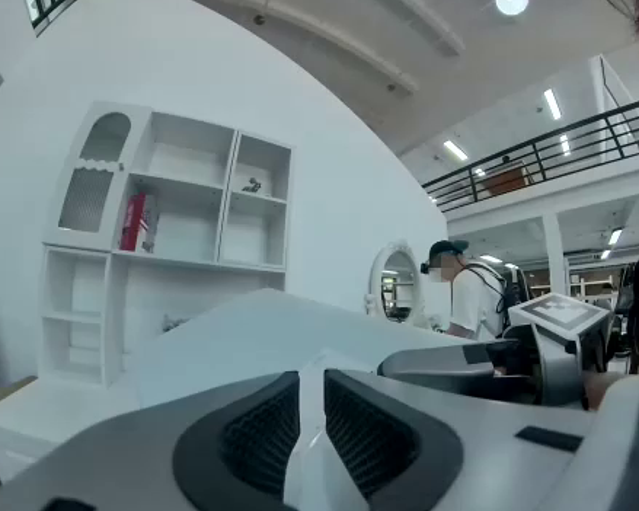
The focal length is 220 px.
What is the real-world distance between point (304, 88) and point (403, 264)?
1.639 meters

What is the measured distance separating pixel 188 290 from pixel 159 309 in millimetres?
161

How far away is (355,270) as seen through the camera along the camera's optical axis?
146.6cm

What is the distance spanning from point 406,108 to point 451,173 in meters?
1.974

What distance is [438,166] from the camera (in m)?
4.802

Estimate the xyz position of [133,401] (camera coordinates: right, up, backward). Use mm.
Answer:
(-616, -483, -500)

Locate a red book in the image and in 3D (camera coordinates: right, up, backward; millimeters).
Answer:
(136,222), at (-722, 141, -706)

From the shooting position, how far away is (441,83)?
3806 millimetres

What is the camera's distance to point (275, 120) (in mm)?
1315

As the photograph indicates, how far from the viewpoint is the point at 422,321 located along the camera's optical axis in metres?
1.698

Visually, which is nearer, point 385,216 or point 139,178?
point 139,178

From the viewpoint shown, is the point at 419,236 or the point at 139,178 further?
the point at 419,236

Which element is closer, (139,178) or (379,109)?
(139,178)

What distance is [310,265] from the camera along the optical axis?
127.6cm

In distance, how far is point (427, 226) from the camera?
2.098 meters

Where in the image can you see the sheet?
(310, 459)

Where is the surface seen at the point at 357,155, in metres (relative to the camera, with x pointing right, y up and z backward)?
(0.308, 0.809, -1.688)

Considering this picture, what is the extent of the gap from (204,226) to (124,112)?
643 mm

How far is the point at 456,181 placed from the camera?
12.969 feet
